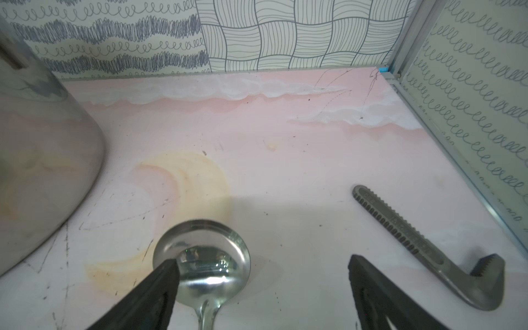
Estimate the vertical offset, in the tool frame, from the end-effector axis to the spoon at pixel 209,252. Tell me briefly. It's 2.8 cm down in the gripper's frame.
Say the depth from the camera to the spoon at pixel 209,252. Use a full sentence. From the lens, the spoon at pixel 209,252 is about 13.5 cm away.
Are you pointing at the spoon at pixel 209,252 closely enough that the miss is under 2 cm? no
